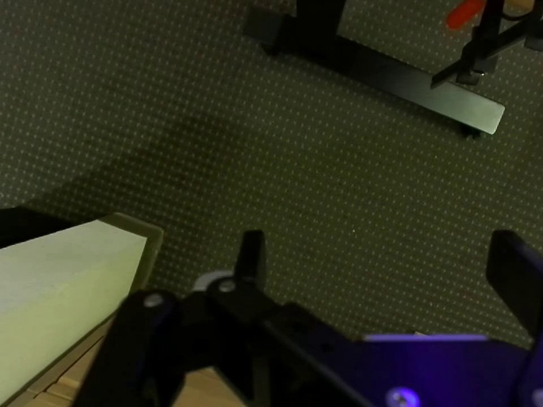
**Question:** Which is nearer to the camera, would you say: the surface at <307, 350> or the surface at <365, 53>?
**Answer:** The surface at <307, 350>.

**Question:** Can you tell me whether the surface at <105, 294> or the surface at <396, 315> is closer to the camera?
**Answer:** The surface at <105, 294>.

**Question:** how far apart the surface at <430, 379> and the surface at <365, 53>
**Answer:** About 41.6 inches.

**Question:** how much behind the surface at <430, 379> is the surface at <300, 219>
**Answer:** About 42.0 inches.

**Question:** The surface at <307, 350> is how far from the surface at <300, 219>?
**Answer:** About 42.0 inches.

